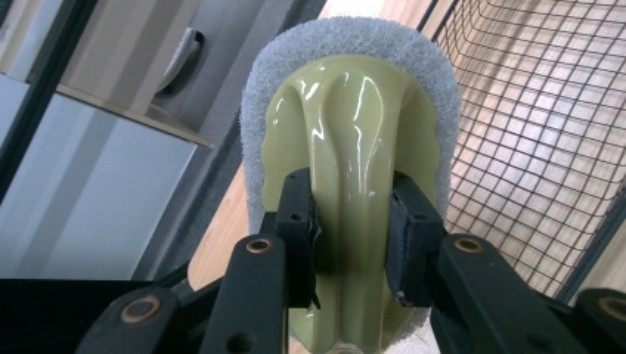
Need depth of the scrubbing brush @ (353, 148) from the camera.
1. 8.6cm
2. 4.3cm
1
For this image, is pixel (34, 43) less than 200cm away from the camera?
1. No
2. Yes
2
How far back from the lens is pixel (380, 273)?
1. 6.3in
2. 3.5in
2
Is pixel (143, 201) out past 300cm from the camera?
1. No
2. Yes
1
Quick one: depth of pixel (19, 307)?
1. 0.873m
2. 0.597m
1
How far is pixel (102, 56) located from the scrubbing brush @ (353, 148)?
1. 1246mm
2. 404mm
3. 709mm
1
